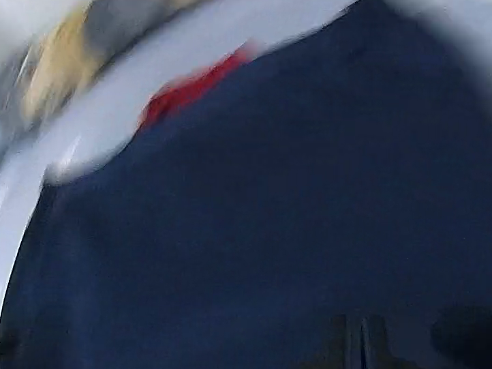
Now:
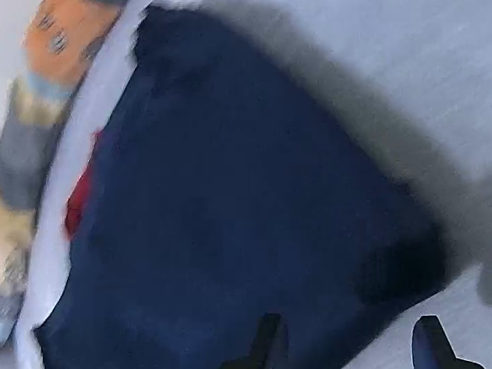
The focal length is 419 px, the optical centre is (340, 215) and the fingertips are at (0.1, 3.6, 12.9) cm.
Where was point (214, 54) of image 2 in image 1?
[439, 80]
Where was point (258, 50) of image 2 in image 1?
[480, 107]
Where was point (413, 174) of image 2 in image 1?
out of view
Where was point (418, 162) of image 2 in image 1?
out of view
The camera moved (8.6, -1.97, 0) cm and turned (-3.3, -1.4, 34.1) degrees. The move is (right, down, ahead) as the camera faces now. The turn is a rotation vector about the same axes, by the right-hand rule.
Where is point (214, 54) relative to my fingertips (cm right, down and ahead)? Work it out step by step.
Same point in image 1: (439, 80)
Lens distortion: too large to triangulate
Estimated depth ≈ 25.4 cm
Right of the camera ≈ -8.3 cm
Down from the camera ≈ -10.7 cm
From the fingertips = (right, down, depth) − fingertips = (-8.3, -10.7, 25.4) − (0.1, 3.6, 12.9) = (-8.4, -14.3, 12.5) cm
If I closed now, would that point be between the fingertips? no
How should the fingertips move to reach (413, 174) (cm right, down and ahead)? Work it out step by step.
Same point in image 1: out of view, so can't triangulate
Estimated depth ≈ 16.5 cm
Right of the camera = (x − centre x) × depth / focal length = (413 − 340) × 16.5 / 419 = 2.9 cm
Down from the camera = (y − centre y) × depth / focal length = (174 − 215) × 16.5 / 419 = -1.6 cm
From the fingertips = (right, down, depth) − fingertips = (2.9, -1.6, 16.5) − (0.1, 3.6, 12.9) = (2.8, -5.2, 3.6) cm
If I closed now, would that point be between the fingertips? no
